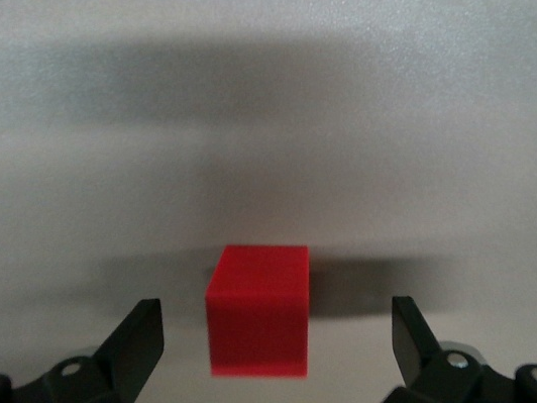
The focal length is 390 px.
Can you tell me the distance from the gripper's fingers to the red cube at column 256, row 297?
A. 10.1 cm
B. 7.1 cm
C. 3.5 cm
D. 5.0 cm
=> C
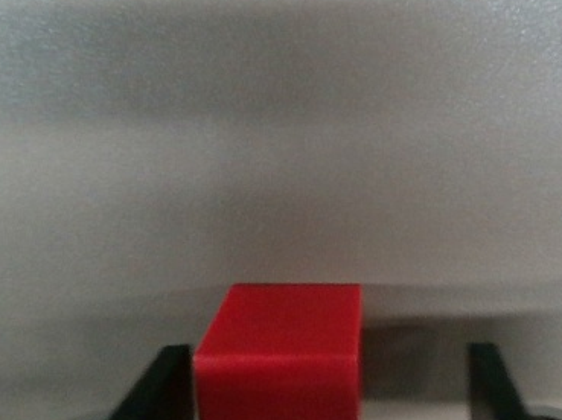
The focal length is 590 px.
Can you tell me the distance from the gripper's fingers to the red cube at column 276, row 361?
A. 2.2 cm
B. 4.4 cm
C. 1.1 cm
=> B
